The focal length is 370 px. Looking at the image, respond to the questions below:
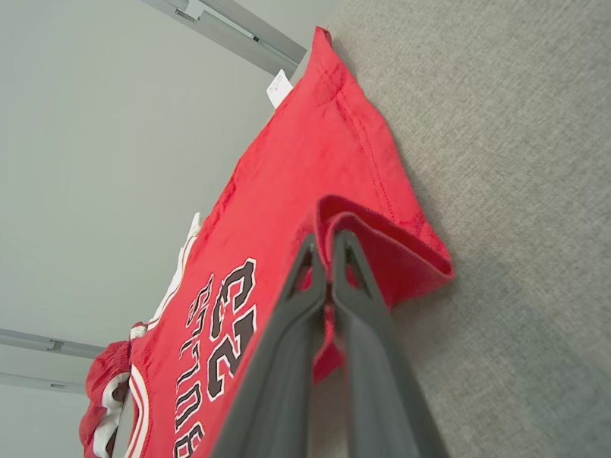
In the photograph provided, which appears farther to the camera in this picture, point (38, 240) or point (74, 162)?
point (38, 240)

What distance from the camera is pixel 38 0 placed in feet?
1.78

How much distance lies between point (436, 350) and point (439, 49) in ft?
0.46

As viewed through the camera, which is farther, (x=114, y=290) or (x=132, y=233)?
(x=114, y=290)

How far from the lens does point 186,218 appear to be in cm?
82.7

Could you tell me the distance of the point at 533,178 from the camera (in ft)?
0.40

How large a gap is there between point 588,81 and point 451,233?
0.221 ft

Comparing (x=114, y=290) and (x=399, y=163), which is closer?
(x=399, y=163)

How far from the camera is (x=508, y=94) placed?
0.452ft

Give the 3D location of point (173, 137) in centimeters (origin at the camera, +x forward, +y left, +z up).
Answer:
(70.7, 25.1, 17.4)

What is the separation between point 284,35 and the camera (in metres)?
0.62

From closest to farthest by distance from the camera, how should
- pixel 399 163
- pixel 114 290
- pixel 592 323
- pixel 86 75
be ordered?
pixel 592 323 < pixel 399 163 < pixel 86 75 < pixel 114 290

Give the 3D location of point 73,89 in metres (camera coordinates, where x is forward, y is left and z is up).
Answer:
(0.630, 0.399, 0.240)

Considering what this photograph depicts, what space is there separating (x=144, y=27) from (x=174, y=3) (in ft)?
0.21

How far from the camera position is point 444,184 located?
15.1 centimetres

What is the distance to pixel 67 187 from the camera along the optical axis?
74.4 cm

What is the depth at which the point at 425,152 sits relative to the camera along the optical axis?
16.4cm

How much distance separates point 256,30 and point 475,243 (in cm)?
59.9

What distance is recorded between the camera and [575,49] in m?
0.12

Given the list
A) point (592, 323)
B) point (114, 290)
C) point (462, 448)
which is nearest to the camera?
point (592, 323)

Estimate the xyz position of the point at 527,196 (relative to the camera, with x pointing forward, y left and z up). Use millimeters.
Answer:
(123, -75, 11)

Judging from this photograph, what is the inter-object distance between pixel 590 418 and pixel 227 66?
669mm

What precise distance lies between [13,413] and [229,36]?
3.176ft
